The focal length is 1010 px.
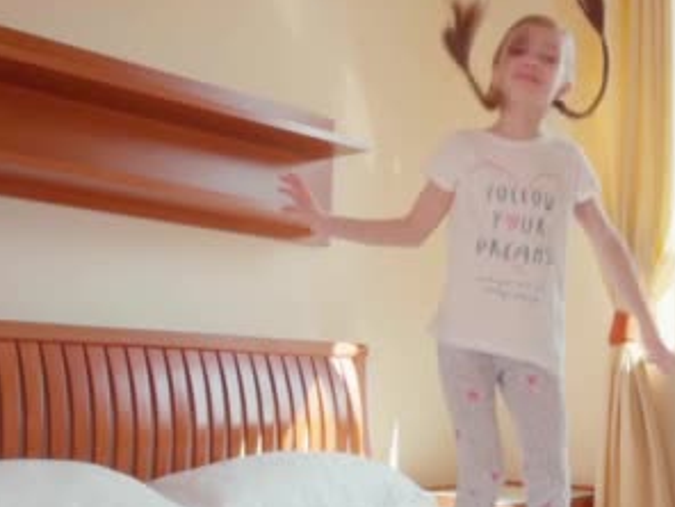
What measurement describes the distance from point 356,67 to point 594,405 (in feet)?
4.77

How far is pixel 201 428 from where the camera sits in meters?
2.67

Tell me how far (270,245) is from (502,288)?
1.60m

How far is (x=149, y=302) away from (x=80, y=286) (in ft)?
0.69

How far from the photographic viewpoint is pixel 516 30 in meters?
1.78

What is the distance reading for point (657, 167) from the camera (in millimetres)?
3278

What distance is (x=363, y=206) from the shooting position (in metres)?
3.49

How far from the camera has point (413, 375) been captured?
358 centimetres

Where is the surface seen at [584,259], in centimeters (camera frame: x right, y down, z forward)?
(89, 2, 359)

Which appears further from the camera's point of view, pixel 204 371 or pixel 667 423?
pixel 667 423

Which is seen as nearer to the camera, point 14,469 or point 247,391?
point 14,469

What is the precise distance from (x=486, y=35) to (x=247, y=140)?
139 cm

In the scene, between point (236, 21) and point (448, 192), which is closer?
point (448, 192)

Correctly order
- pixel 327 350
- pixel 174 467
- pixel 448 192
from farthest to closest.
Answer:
pixel 327 350, pixel 174 467, pixel 448 192

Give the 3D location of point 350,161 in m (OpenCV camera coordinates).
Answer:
(0.04, -0.32, 3.48)

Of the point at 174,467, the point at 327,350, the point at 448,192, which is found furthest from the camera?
the point at 327,350

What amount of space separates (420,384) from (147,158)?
1.34 meters

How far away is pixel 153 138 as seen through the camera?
283cm

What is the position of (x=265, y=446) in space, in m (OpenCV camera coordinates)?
(-0.19, 0.52, 2.80)

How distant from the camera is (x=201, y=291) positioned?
2971 millimetres

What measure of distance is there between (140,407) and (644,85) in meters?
1.95

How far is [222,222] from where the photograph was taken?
2.98 meters

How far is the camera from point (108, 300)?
2.75 m
